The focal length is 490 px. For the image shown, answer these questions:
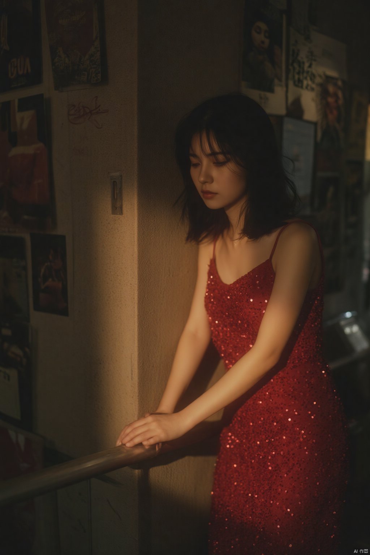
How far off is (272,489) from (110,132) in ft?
3.40

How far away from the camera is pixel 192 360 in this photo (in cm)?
140

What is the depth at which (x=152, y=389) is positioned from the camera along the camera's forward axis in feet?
4.47

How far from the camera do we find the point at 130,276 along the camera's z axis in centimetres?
128

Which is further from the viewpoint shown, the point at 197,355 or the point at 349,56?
the point at 349,56

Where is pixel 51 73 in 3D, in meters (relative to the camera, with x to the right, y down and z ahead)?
(-0.37, -0.56, 1.34)

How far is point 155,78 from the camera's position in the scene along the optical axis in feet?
4.06

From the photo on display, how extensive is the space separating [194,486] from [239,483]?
0.67ft

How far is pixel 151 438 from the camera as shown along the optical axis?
1.16 meters

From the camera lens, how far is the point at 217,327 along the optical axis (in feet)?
4.59

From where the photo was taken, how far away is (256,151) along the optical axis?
123cm

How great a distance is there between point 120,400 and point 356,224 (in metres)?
1.65

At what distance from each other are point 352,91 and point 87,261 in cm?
164

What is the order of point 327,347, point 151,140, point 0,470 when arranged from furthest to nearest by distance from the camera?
1. point 327,347
2. point 0,470
3. point 151,140

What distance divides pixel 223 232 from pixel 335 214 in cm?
105

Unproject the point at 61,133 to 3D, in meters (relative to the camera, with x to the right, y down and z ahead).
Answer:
(-0.34, -0.40, 1.35)

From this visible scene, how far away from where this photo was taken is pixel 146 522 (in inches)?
53.3

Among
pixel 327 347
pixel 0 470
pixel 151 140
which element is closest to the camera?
pixel 151 140

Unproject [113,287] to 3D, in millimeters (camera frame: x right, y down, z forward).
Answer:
(-192, 28, 1315)

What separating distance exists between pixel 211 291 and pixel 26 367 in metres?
0.66

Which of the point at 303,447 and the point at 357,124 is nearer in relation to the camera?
the point at 303,447

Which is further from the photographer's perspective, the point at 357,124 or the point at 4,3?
the point at 357,124

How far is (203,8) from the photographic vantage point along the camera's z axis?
1363 millimetres
